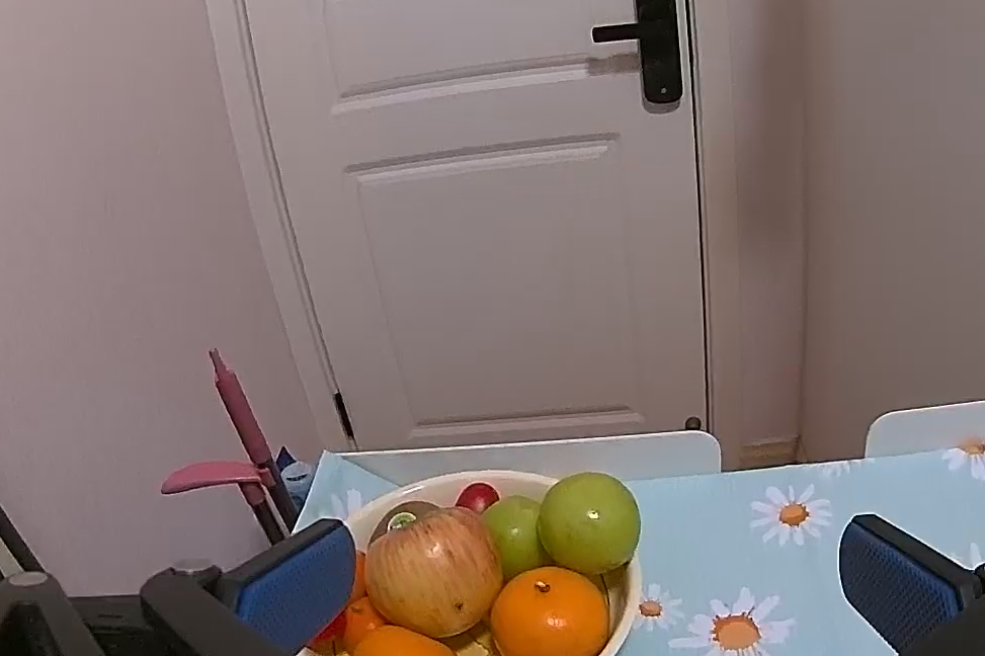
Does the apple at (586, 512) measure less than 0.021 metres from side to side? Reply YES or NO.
NO
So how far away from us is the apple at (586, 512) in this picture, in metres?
Close to 0.389 metres.
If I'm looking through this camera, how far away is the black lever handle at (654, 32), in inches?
Depth: 45.9 inches.
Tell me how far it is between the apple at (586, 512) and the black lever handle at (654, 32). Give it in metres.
That's roughly 0.993 metres.
